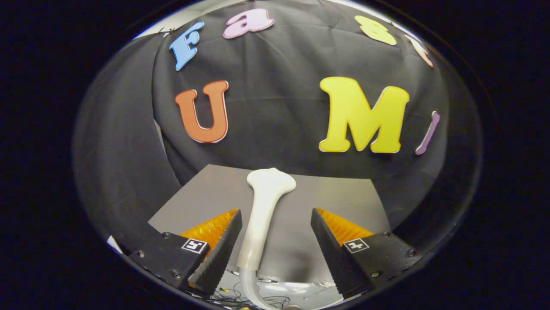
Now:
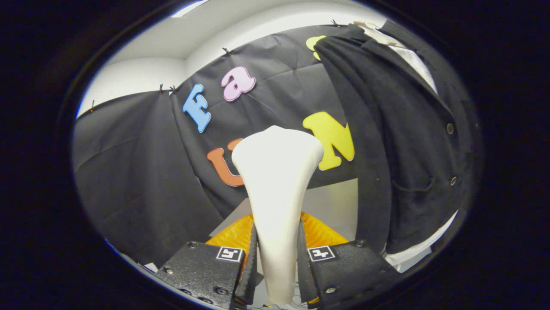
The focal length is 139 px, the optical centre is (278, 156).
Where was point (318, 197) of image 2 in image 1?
[317, 193]
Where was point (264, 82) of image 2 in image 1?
[285, 26]
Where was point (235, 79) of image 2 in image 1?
[247, 19]
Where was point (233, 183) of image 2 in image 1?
[198, 138]
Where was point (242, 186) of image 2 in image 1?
[210, 143]
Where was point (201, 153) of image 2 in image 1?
[169, 95]
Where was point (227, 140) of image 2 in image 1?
[207, 81]
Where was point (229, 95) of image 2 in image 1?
[231, 32]
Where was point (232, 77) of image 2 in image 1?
[244, 17]
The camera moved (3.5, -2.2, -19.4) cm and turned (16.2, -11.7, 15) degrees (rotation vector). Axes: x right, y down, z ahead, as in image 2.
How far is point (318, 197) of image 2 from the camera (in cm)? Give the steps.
Match in image 1: (317, 193)
Lens distortion: too large to triangulate
Depth by eye ≈ 41.3 cm
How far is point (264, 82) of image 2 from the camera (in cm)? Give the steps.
Match in image 1: (285, 26)
Lens distortion: too large to triangulate
Depth by eye ≈ 58.2 cm
